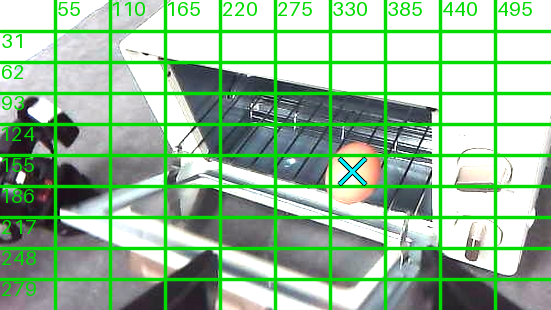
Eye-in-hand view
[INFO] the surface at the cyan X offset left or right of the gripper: Right: 29 millimetres.
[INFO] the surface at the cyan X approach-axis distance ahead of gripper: 284 millimetres.
